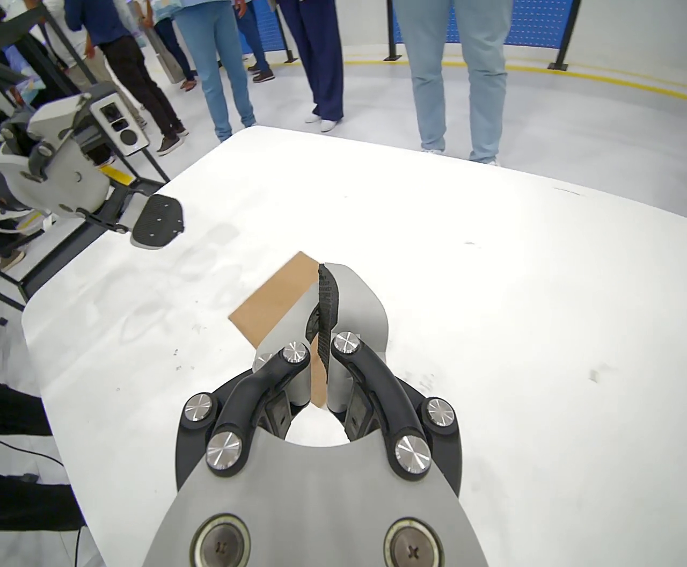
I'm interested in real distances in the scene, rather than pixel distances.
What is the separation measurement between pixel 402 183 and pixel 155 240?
311 millimetres

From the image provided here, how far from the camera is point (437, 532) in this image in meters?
0.046

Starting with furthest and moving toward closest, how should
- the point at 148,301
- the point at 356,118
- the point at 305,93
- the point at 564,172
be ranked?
the point at 305,93, the point at 356,118, the point at 564,172, the point at 148,301

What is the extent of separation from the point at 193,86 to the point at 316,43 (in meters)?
2.608

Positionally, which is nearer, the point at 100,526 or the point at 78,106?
the point at 78,106

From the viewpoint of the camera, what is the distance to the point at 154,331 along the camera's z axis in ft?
1.026

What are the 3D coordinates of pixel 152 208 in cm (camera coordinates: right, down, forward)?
(-17.6, -6.5, 25.0)

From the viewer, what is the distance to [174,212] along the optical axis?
25.9cm

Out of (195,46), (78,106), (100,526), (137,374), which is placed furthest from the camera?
(195,46)

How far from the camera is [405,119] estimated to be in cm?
168.1

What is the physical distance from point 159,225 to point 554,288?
1.273 feet

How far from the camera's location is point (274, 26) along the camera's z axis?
2.746 metres

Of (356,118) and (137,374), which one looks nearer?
(137,374)

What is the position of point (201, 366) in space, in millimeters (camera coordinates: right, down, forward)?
(-139, 98, 271)

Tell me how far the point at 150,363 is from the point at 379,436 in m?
0.320

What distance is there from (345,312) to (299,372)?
2.8 cm

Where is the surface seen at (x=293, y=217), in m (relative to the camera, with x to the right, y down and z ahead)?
(-0.057, -0.082, 0.375)

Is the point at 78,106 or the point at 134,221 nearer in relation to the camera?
the point at 78,106

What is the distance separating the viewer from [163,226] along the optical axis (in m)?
0.251

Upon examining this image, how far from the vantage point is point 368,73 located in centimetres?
228.2

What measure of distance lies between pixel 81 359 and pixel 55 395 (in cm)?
4.9

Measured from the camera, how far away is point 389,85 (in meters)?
2.045

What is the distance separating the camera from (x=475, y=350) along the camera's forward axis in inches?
8.69
